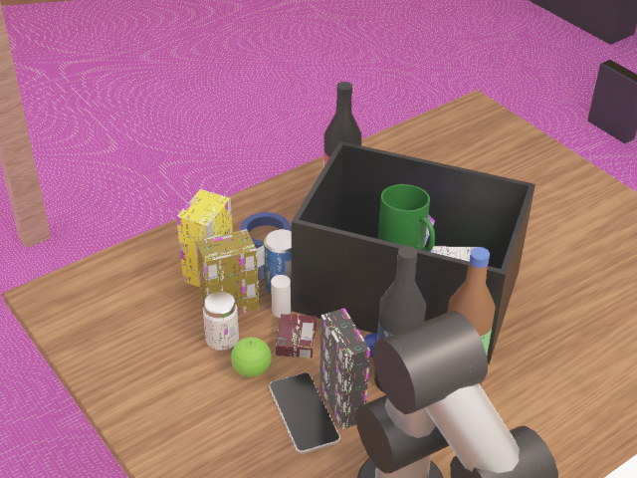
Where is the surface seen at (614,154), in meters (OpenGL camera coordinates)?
(1.033, 0.294, -3.510)

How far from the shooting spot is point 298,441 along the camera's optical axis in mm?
1659

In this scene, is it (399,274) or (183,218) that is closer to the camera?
(399,274)

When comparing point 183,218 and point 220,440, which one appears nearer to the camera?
point 220,440

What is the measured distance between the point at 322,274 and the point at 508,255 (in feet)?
1.094

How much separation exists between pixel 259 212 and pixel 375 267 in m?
0.443

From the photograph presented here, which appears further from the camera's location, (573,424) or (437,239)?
(437,239)

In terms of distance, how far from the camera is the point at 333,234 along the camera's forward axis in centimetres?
173.9

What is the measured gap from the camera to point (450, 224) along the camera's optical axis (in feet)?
6.435

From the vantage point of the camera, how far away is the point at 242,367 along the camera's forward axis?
5.703 ft

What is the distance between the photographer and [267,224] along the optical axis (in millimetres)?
2087

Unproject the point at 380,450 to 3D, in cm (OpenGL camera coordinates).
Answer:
(8.9, -30.4, -144.5)

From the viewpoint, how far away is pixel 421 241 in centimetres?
179.6

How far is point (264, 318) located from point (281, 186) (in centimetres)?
40.1

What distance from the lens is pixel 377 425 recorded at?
142.5 cm

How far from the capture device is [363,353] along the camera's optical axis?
158.4cm

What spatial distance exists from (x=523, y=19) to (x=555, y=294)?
2.546m
